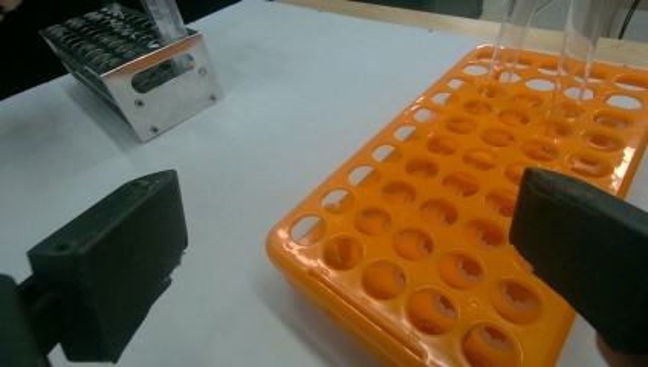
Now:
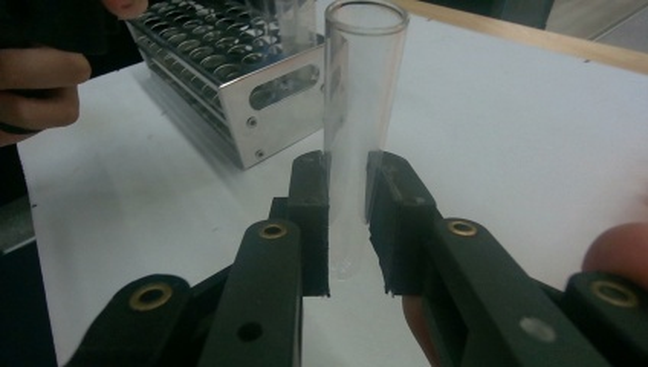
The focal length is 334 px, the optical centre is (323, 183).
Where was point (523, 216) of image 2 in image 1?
[345, 147]
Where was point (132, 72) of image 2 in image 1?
[59, 83]
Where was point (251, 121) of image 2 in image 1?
[138, 102]
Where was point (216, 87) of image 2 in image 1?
[100, 76]
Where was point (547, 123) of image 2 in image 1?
[386, 80]
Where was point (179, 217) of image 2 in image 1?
[86, 184]
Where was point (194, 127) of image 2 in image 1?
[108, 119]
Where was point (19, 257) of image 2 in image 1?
out of view
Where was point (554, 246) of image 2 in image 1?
hidden
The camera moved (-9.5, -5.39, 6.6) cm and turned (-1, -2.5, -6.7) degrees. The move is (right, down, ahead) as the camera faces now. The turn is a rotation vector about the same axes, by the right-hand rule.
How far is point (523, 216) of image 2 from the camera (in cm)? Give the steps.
Same point in image 1: (345, 147)
Lens distortion: small
Without the rotation = (345, 147) rotated by (1, 2.5, 6.7) degrees = (364, 145)
Shift in x = 364 - 523 = -159 px
Pixels from centre = 364 - 323 = 41 px
Depth = (focal length · move right - pixels from centre · move ahead) / shift = (334 · (-9.5) - 41 · 6.6) / (-159) = (-3173 - 270.6) / (-159) = -3443.6 / (-159) = 21.7 cm
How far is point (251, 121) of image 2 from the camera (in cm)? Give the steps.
Same point in image 1: (138, 102)
Lens distortion: small
Without the rotation = (138, 102) rotated by (1, 2.5, 6.7) degrees = (166, 78)
Shift in x = 166 - 251 = -85 px
Pixels from centre = 166 - 323 = -157 px
Depth = (focal length · move right - pixels from centre · move ahead) / shift = (334 · (-9.5) - (-157) · 6.6) / (-85) = (-3173 - (-1036.2)) / (-85) = -2136.8 / (-85) = 25.1 cm
